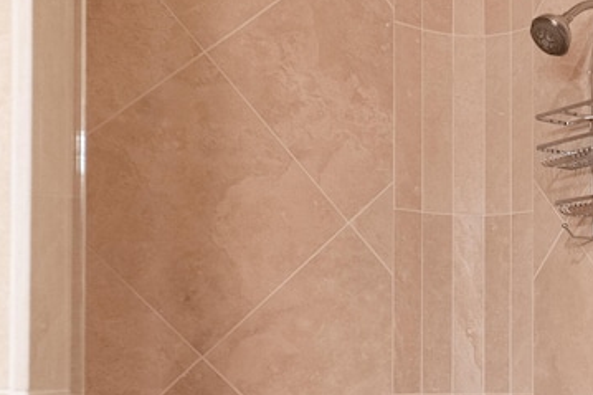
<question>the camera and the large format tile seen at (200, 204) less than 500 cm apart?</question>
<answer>yes</answer>
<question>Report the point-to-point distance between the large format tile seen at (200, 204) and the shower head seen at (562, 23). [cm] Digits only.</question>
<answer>87</answer>
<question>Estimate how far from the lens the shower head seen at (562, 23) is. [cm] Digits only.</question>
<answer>292</answer>
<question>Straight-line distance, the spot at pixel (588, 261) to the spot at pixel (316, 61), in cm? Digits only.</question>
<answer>77</answer>
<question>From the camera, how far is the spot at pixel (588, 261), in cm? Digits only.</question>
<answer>307</answer>
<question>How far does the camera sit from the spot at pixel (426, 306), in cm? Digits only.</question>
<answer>328</answer>
